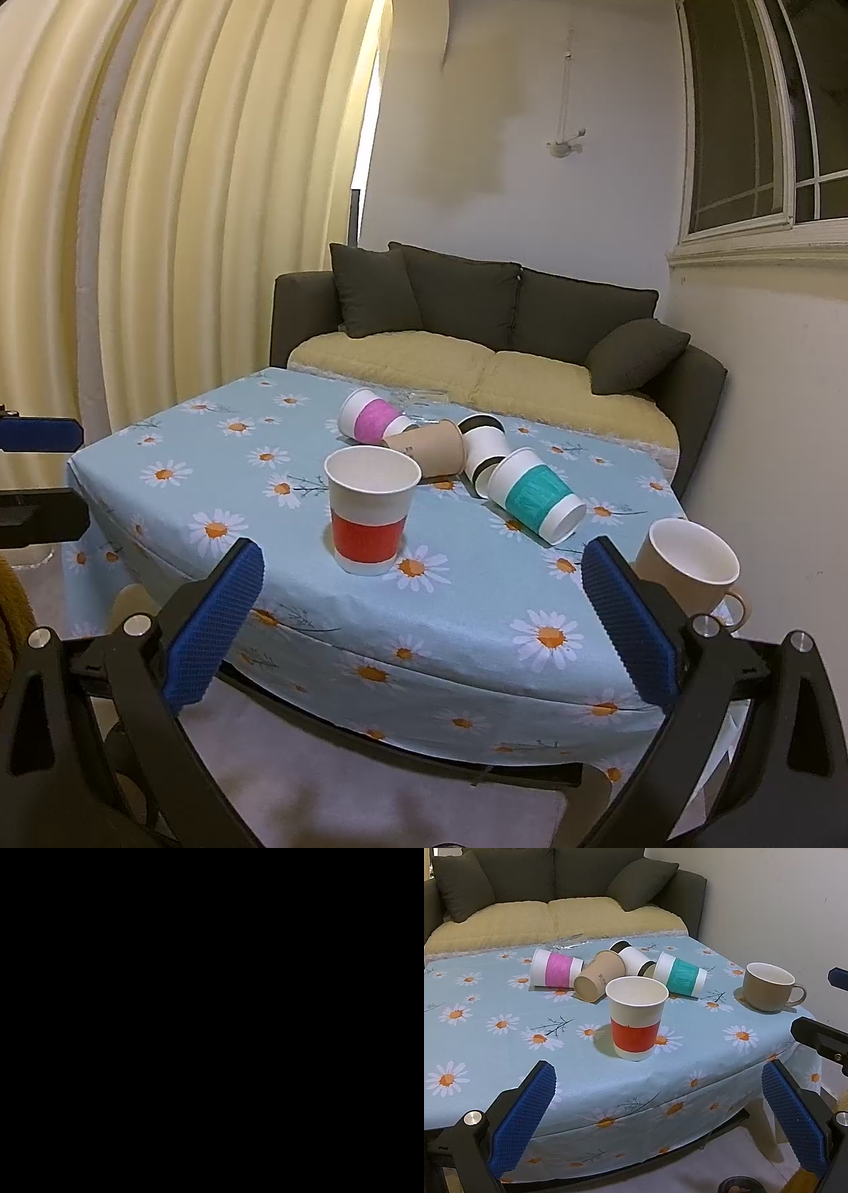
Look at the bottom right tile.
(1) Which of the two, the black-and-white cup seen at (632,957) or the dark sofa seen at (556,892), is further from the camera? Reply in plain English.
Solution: Given the black-and-white cup seen at (632,957) and the dark sofa seen at (556,892), the farther one from the lens is the dark sofa.
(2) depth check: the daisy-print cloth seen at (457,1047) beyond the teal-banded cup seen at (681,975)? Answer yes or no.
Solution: No.
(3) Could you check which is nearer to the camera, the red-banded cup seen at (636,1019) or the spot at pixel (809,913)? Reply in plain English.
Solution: Between the red-banded cup seen at (636,1019) and the spot at pixel (809,913), the one that comes first in depth is the red-banded cup seen at (636,1019).
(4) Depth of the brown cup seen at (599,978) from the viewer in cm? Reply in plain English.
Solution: Relative to the camera, the brown cup seen at (599,978) sits at a depth of 43.1 centimeters.
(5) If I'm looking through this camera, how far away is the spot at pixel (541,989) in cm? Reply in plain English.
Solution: In camera coordinates, the spot at pixel (541,989) has a depth of 47.8 centimeters.
